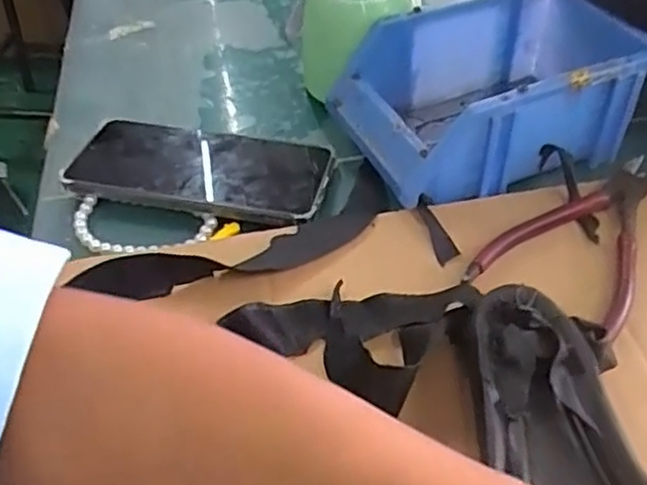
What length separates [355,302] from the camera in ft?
1.164

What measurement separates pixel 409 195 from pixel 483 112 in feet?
0.204

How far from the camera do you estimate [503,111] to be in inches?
14.64

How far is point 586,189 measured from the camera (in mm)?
409

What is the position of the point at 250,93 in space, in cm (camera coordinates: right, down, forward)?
(-5.6, -11.6, 52.0)

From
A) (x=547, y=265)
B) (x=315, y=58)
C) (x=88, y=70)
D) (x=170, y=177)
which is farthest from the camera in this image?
(x=88, y=70)

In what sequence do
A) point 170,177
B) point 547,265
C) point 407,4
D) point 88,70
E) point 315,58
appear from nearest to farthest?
point 547,265 → point 170,177 → point 407,4 → point 315,58 → point 88,70

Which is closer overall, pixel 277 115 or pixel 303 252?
pixel 303 252

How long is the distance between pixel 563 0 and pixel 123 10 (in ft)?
1.304

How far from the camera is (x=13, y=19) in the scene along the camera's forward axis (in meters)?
1.867

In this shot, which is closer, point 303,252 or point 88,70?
point 303,252

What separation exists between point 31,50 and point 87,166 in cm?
183.2

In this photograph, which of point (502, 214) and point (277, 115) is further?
point (277, 115)

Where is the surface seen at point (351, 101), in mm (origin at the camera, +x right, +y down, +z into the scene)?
(18, -94, 449)

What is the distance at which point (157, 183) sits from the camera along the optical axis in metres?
0.416

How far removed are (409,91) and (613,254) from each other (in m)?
0.191

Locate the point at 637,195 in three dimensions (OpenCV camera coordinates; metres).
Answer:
(0.184, -0.028, 0.394)

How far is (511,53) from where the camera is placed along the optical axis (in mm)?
502

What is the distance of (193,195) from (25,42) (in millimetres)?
1848

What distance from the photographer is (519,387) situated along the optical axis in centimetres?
27.6

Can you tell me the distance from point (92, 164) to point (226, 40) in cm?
20.6

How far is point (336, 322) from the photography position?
0.343m

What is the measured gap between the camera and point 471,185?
1.328 ft
